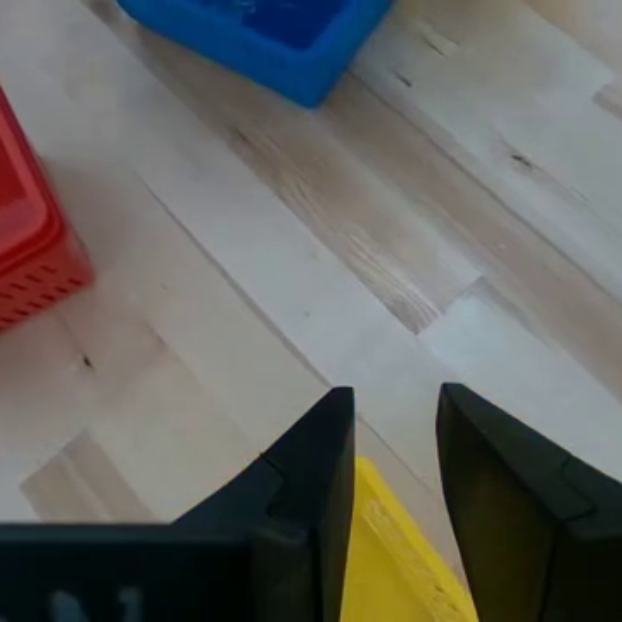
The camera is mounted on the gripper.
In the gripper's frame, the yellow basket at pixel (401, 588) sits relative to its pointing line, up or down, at 13 cm down.
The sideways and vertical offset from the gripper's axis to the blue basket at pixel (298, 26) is 4 cm left and 9 cm up.
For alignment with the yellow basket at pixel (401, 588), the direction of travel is right.
